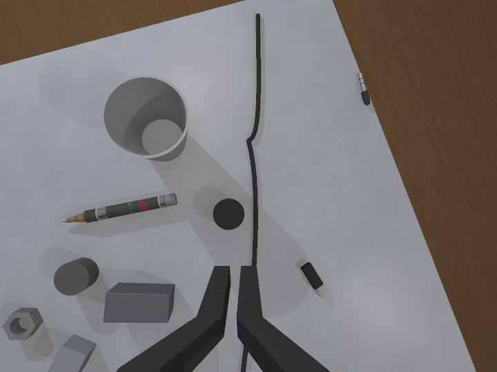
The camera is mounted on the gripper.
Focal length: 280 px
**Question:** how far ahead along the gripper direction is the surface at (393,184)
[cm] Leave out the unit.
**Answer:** 32.3

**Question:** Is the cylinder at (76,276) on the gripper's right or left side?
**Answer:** left

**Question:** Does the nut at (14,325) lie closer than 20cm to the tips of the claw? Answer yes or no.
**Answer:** No.

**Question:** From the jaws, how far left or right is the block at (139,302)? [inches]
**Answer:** 5.1 to the left

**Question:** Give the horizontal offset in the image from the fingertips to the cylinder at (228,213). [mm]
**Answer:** 28 to the left

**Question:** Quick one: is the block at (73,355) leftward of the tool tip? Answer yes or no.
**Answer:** Yes.

